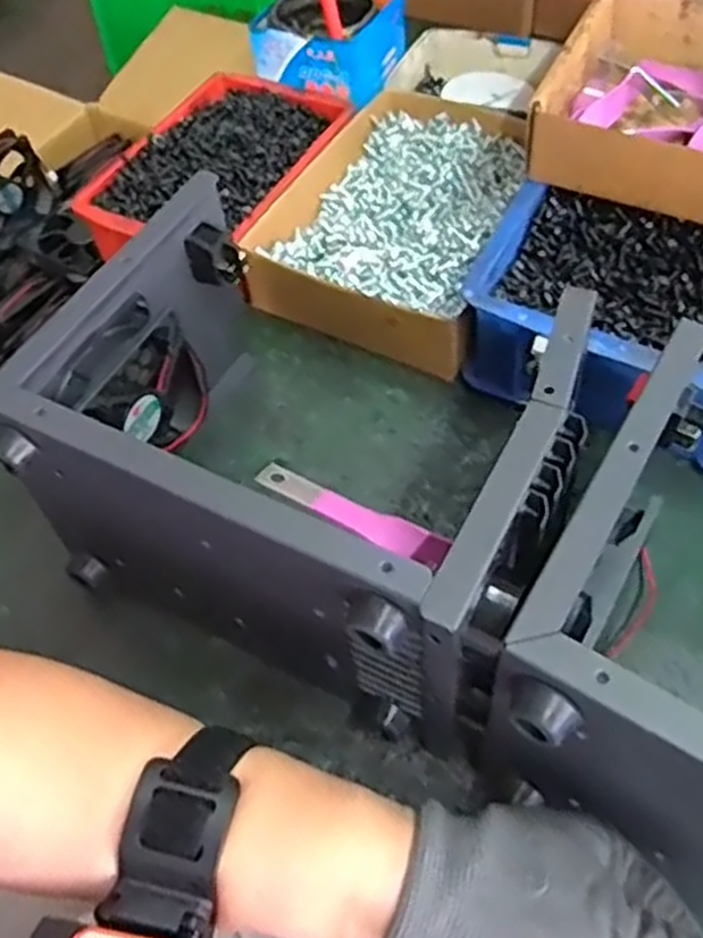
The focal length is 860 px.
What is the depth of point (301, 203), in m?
0.591
